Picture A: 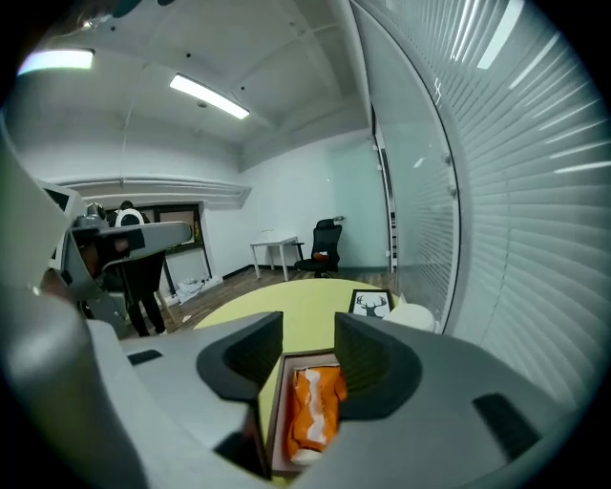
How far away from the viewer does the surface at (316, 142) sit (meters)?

2.24

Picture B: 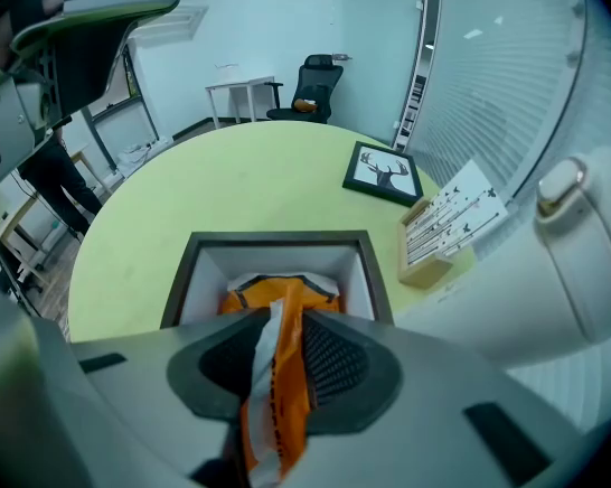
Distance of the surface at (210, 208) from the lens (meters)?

0.24

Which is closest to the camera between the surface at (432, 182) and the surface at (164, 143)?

surface at (432, 182)

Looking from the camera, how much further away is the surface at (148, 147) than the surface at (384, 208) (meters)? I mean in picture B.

1.35

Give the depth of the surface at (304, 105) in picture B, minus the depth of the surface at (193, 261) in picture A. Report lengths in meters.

-1.14

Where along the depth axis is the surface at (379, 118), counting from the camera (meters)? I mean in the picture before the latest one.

1.00

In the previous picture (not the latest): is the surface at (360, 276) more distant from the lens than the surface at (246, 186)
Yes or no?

No

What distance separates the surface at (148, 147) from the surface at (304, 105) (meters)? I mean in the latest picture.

2.35

